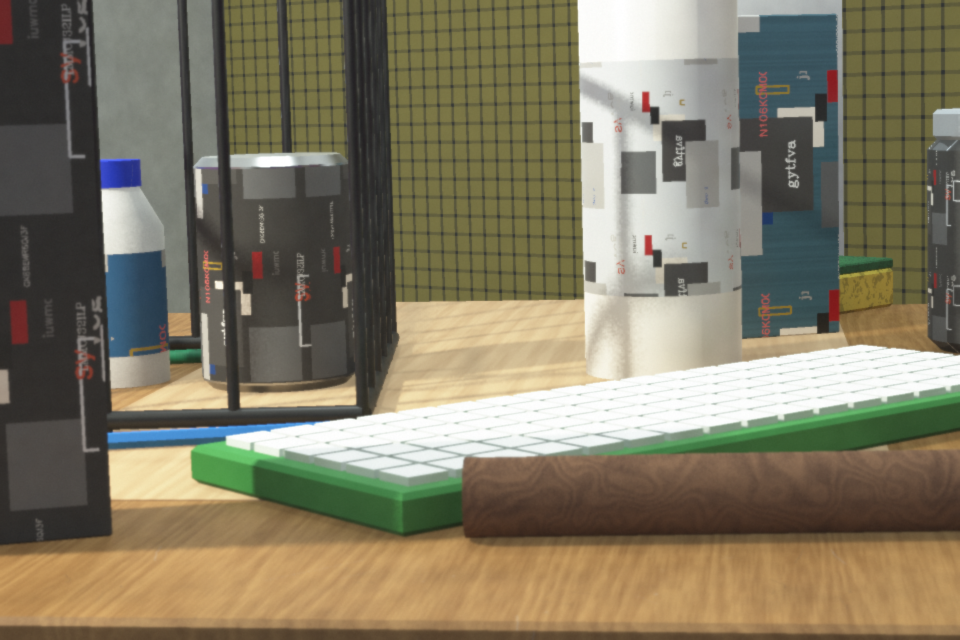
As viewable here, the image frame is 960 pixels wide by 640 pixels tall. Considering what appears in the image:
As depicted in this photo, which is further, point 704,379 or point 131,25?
point 131,25

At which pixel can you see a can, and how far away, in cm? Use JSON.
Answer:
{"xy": [278, 271], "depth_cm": 95.3}

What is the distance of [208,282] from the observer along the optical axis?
96.8 centimetres

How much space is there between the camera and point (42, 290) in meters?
0.644

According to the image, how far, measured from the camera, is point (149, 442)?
816 millimetres

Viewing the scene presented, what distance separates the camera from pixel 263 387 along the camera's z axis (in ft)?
3.150

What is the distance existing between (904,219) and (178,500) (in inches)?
112.10

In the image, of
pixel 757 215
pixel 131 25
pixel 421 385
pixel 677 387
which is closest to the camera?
pixel 677 387

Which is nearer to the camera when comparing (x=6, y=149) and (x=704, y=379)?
(x=6, y=149)

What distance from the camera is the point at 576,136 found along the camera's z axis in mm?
3845

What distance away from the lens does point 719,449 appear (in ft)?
2.372

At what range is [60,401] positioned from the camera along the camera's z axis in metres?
0.649

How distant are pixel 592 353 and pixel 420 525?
1.163 ft

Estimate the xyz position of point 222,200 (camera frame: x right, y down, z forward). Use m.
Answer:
(-0.106, -0.049, 0.846)

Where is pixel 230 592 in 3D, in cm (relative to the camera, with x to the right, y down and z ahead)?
(-7.0, 7.7, 57.9)

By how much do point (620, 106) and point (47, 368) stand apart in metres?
0.387

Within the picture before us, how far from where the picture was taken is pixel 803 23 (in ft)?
3.635

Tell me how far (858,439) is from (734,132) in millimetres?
245
